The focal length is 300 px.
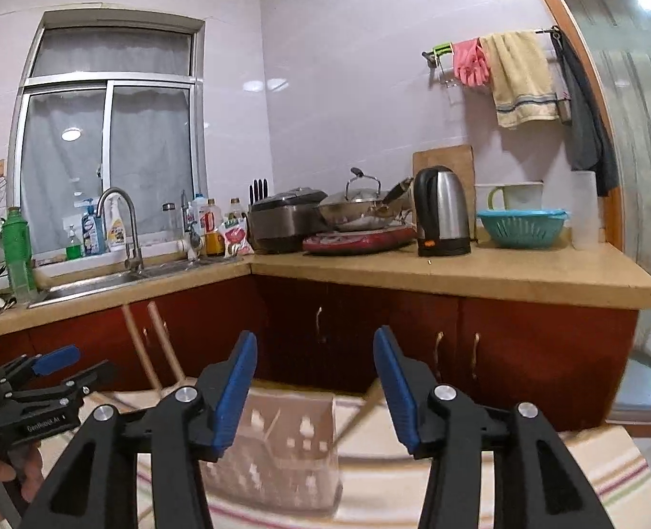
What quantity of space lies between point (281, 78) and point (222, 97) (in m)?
0.385

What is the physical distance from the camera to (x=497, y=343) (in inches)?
18.80

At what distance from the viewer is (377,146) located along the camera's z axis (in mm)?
1221

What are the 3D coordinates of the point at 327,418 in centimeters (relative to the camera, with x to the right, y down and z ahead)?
(0.3, 14.9, 25.8)

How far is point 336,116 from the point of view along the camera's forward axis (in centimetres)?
133.4

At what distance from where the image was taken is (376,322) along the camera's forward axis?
2.209ft

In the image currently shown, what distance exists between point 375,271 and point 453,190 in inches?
11.53

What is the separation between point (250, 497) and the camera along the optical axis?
0.249 m

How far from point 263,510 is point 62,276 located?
1.292 metres

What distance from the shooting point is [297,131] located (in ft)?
5.052

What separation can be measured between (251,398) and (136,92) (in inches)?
72.10

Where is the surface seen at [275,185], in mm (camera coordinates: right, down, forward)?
(-304, -491, 1752)

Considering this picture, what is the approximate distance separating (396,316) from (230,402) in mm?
591

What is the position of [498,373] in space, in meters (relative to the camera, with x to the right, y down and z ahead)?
(0.346, 0.215, 0.482)

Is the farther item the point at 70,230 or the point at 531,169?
the point at 70,230

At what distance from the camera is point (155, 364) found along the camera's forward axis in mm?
750

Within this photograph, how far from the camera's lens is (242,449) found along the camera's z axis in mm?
227

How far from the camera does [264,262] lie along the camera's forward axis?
0.983 m

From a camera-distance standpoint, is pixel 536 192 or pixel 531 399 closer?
pixel 531 399

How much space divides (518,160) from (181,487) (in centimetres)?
113.0

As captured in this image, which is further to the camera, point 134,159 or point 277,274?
point 134,159

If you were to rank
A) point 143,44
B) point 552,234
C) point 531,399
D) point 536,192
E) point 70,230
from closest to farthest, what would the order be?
point 531,399
point 552,234
point 536,192
point 70,230
point 143,44

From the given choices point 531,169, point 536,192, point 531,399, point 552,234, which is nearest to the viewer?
point 531,399
